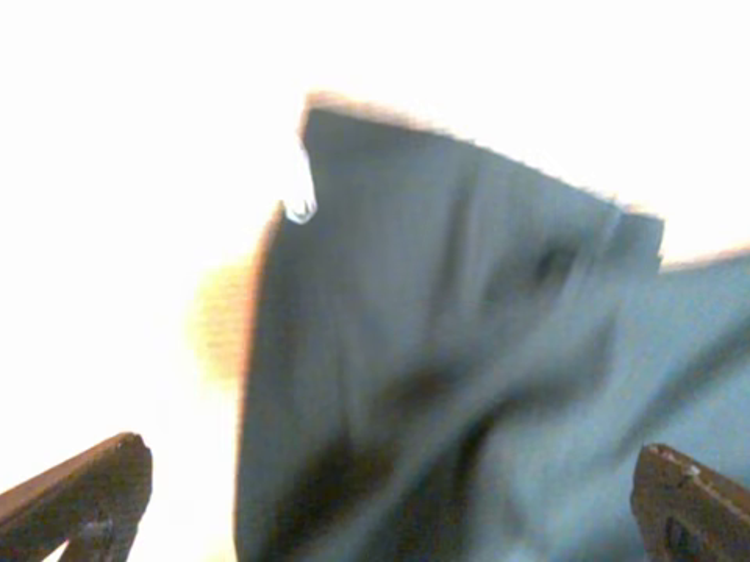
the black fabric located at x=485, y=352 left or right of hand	right
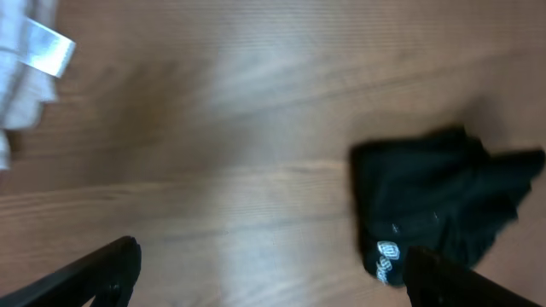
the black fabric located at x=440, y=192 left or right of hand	right
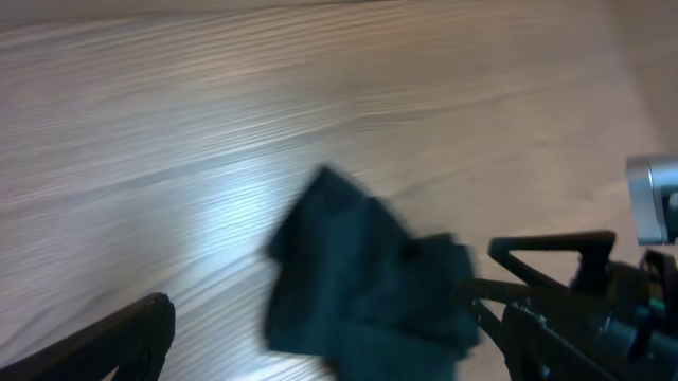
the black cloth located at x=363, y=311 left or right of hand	right
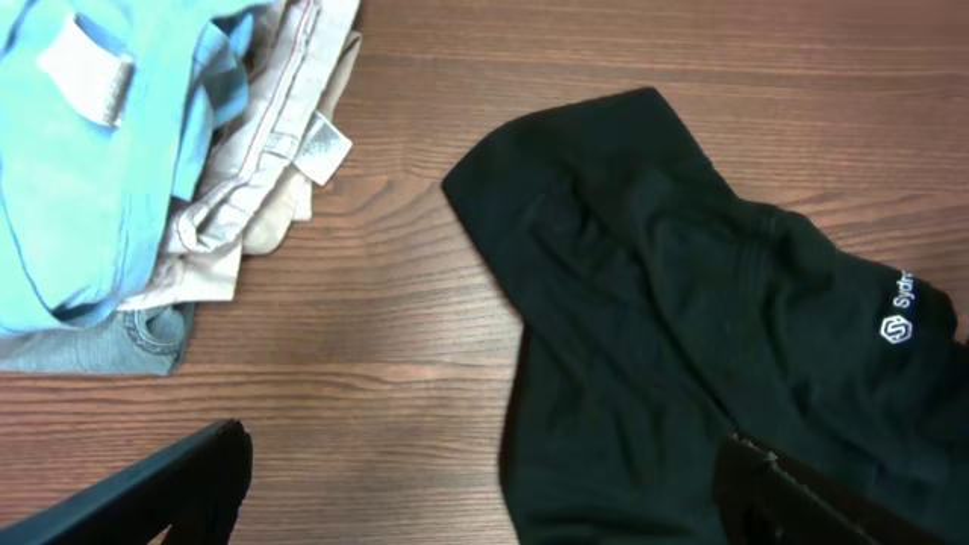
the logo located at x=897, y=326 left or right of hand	right
